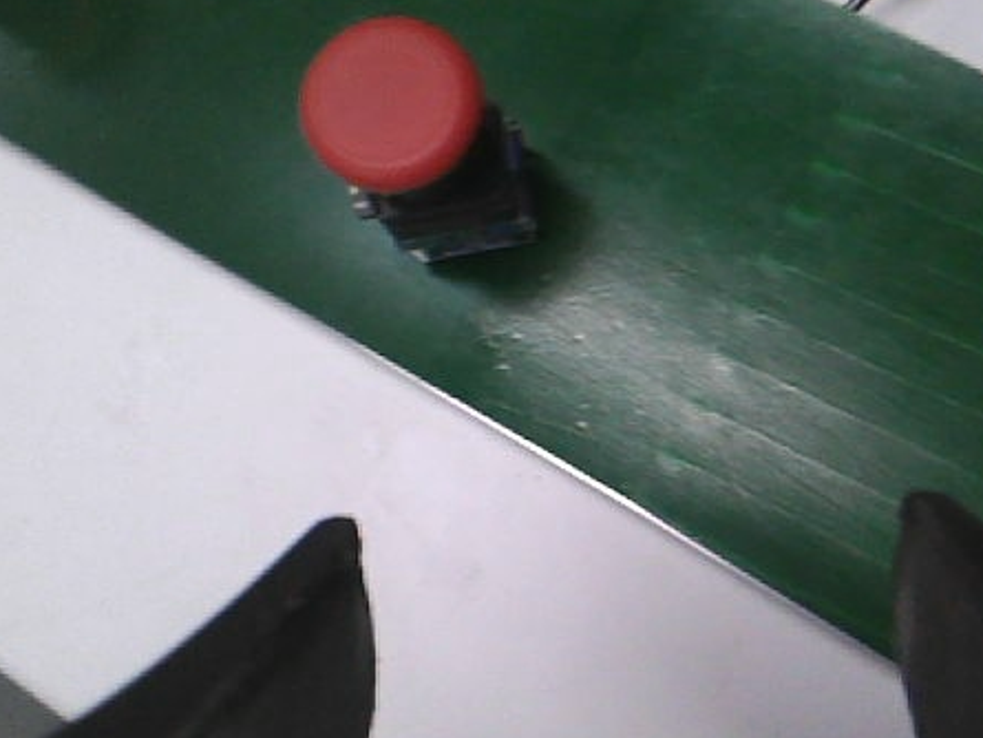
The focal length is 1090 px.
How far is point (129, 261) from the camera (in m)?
0.37
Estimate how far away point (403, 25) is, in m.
0.23
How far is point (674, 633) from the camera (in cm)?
33.3
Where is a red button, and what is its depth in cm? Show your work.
Location: (394, 96)
Edges: (330, 166), (456, 40)
Apparent size = √((456 - 330)² + (166 - 40)²) = 178 px
Real size ≈ 3.7 cm
Distance = focal length · real size / apparent size = 1090 · 3.7 / 178 = 22.7 cm
